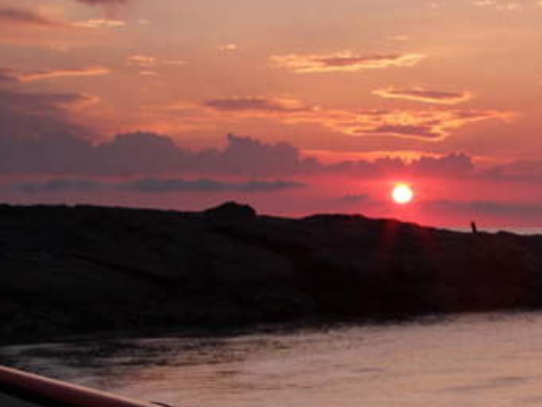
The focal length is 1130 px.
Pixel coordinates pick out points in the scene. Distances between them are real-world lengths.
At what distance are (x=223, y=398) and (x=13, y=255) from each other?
29.0 ft

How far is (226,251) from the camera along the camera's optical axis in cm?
2400

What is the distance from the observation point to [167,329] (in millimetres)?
20846

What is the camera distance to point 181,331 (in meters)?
20.7

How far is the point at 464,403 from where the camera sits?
46.3 feet

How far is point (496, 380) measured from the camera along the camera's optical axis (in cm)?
1583

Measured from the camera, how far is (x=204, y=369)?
16060 millimetres

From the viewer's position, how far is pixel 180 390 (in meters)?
14.2

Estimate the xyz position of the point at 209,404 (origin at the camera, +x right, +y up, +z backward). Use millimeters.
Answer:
(-699, -2309, -13153)

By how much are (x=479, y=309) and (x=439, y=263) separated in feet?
4.78

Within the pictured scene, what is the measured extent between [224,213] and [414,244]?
4574 mm

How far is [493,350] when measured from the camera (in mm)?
18903

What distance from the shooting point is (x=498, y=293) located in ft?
86.4

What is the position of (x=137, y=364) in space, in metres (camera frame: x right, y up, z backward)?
(-1.88, -2.29, -16.36)

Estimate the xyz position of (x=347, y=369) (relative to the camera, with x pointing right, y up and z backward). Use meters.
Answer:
(1.12, -2.42, -16.49)
